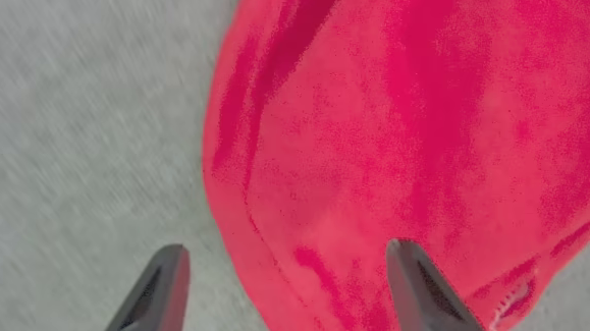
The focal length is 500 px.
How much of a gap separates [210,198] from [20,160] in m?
0.055

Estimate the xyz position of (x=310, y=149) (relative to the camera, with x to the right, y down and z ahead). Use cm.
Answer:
(0.4, -0.5, 14.7)

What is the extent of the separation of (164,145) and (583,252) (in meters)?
0.144

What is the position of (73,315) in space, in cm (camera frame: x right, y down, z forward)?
(-6.8, 4.6, 15.2)

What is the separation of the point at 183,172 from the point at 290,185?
3.2cm

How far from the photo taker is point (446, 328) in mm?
78

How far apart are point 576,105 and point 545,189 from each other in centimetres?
2.8

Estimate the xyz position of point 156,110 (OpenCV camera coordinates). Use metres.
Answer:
(-0.039, -0.016, 0.142)

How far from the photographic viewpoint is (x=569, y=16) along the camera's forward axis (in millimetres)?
153

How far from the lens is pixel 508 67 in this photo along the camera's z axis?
0.501ft

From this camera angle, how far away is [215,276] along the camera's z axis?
0.154 meters

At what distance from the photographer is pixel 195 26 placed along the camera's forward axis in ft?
0.458

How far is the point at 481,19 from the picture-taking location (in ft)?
0.487

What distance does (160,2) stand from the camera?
0.452 feet

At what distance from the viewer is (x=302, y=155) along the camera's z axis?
0.148 metres

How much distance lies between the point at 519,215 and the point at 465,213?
0.059 feet

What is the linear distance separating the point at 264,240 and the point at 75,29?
0.080m

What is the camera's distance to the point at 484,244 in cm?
16.0
